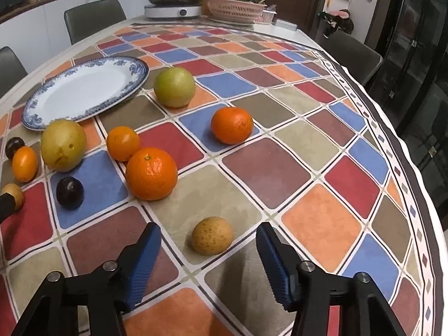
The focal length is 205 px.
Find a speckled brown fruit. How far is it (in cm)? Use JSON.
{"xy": [212, 235], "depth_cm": 12.3}
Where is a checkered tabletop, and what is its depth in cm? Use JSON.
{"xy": [322, 225], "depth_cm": 15.4}
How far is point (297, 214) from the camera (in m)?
0.159
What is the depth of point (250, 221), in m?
0.152
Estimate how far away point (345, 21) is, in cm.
121.6
